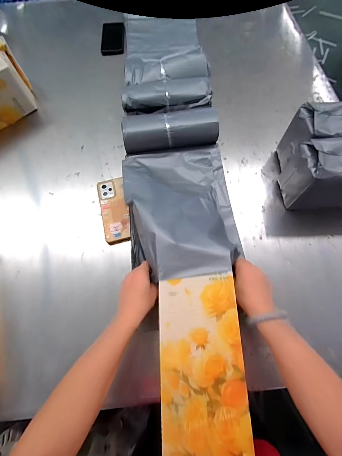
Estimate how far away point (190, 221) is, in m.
0.443
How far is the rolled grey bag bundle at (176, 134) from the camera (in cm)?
60.3
